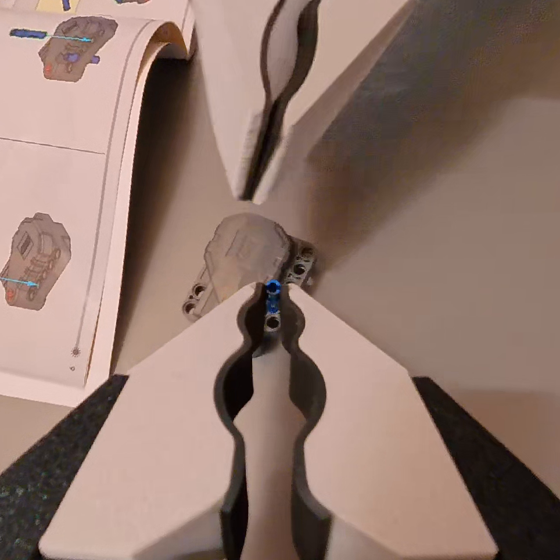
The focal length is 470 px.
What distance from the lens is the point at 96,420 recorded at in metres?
0.082

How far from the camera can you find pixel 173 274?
20.7 cm

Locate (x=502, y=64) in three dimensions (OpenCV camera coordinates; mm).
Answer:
(102, -98, 236)

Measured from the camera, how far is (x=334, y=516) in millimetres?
65

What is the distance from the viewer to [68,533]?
62 millimetres

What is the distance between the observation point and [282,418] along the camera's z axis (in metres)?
0.179

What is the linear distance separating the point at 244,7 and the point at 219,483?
4.23 inches

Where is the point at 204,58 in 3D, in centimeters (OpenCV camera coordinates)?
(-2.0, -5.4, 12.6)

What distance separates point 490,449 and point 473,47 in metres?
0.219

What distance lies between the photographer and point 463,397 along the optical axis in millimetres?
178

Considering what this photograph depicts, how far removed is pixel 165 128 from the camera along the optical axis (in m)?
0.237

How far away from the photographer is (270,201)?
0.217 m

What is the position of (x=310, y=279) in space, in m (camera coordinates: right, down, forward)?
(0.012, 0.001, 0.201)

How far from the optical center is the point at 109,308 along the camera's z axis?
19.2cm
